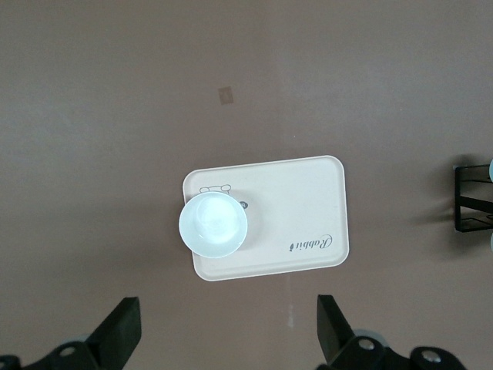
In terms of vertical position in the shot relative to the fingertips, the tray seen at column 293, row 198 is further up.
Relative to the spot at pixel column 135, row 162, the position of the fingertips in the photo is lower.
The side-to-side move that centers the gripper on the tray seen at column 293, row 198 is 96mm right.
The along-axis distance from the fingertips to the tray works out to 415mm.
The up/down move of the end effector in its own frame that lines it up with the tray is 6mm up.
